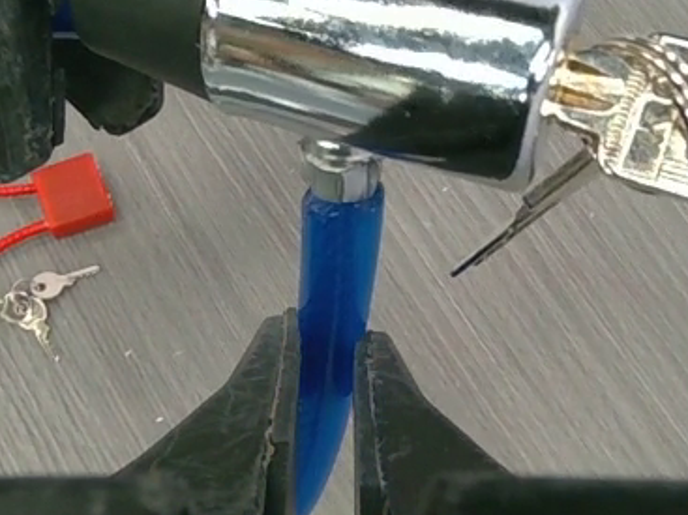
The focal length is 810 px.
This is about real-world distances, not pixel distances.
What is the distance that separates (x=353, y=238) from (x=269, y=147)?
329mm

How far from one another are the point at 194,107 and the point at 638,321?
10.62 inches

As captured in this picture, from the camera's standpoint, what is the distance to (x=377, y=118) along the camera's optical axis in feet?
0.301

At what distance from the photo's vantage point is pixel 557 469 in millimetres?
407

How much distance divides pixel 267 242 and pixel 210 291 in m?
0.039

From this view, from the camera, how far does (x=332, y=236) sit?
11.5 centimetres

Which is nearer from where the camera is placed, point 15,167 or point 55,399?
point 15,167

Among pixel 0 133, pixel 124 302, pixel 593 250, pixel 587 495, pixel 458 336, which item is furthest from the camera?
pixel 593 250

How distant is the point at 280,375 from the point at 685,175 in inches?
2.29

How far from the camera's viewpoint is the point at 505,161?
90mm

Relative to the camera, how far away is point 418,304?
1.388 ft

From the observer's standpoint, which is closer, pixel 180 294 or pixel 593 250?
pixel 180 294

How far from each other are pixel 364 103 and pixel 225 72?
0.017m

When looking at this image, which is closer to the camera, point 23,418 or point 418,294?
point 23,418

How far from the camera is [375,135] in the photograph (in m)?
0.094

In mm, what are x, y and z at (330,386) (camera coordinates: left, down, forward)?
(2, 20, 127)

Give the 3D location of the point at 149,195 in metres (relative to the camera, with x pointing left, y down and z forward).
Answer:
(0.099, -0.031, 0.412)

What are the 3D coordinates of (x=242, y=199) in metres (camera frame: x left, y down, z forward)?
(0.053, -0.030, 0.422)

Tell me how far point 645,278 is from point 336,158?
1.295ft

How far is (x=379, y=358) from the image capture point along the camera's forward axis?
0.399ft

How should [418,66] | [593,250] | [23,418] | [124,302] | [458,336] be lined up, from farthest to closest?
[593,250] → [458,336] → [124,302] → [23,418] → [418,66]

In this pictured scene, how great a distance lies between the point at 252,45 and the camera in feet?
0.305

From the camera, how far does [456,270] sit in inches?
16.47
